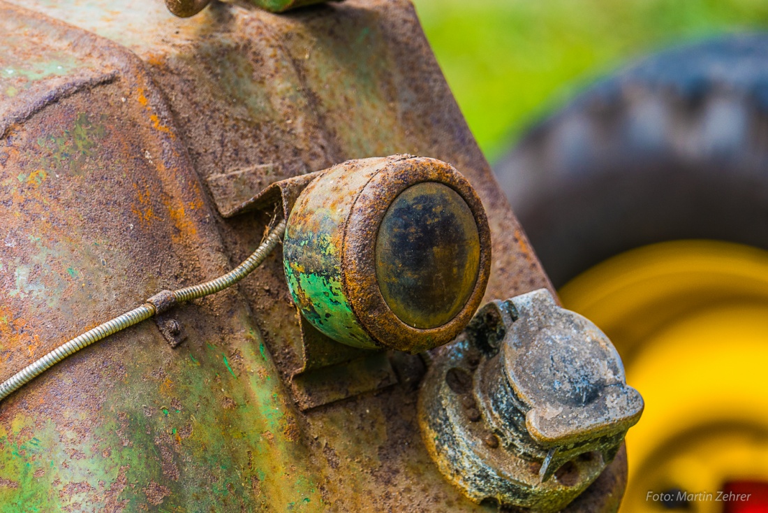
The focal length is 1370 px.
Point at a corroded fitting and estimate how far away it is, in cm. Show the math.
Location: (388, 252)
Opposite edges: (283, 255), (489, 251)
Span in the image = √((489 − 283)² + (255 − 251)²) = 206 px
Physical span ≈ 8.3 cm
Distance from the camera = focal length × physical span ÷ span in the image = 1370 × 8.3 ÷ 206 = 55.2 cm
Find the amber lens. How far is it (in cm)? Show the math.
Location: (428, 255)
Opposite edges: (423, 328), (431, 182)
Span in the image = √((431 − 423)² + (328 − 182)²) = 146 px
Physical span ≈ 5.9 cm
Distance from the camera = focal length × physical span ÷ span in the image = 1370 × 5.9 ÷ 146 = 55.4 cm
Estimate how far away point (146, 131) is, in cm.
60.8
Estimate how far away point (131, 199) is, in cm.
58.8
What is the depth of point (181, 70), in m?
0.631
